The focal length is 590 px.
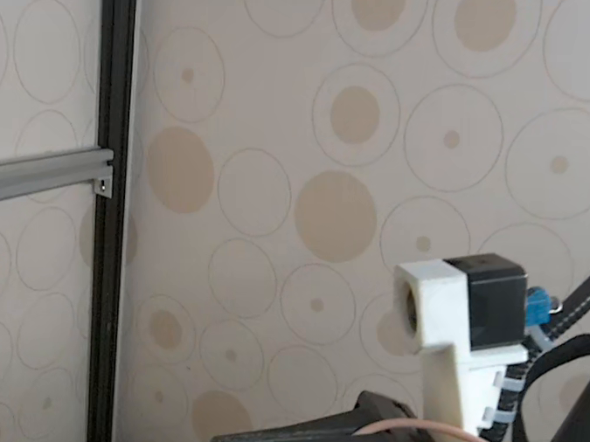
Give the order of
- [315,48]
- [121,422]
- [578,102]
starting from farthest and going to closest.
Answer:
[121,422]
[315,48]
[578,102]

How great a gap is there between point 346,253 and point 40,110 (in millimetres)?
394

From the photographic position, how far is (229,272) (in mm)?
803

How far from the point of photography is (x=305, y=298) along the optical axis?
767 mm

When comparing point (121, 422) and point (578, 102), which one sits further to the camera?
point (121, 422)

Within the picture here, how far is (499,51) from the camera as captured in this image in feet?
2.09

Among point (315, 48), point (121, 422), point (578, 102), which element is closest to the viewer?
point (578, 102)

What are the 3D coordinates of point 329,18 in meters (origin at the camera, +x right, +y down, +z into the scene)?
(0.038, -0.200, 0.698)

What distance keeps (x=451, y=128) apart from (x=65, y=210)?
0.49m

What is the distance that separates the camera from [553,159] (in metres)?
0.63

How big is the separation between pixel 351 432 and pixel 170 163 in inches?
24.29

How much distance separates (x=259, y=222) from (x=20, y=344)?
0.35m

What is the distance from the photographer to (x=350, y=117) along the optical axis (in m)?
0.71

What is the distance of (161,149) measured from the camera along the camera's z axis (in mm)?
812

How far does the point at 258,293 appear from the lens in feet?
2.60

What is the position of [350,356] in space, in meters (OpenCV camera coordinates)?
(0.073, 0.171, 0.757)

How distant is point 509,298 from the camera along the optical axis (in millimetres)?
227

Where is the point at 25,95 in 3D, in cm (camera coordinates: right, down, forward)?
(-30.3, -12.5, 68.8)

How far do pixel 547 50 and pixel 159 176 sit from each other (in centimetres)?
48.7

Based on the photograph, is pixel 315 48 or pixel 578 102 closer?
pixel 578 102

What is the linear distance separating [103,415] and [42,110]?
460mm

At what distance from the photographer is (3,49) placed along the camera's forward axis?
649 millimetres
